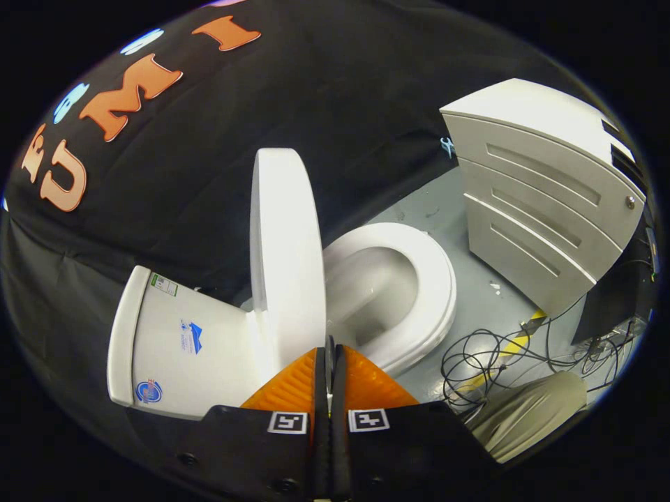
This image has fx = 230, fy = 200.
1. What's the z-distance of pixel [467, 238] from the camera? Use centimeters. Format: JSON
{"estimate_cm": 82.3}
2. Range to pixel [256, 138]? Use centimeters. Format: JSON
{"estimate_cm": 69.8}
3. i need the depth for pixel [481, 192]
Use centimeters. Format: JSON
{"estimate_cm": 43.6}
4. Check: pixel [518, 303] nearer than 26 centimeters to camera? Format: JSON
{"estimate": false}
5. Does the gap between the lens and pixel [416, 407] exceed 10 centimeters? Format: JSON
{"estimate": false}
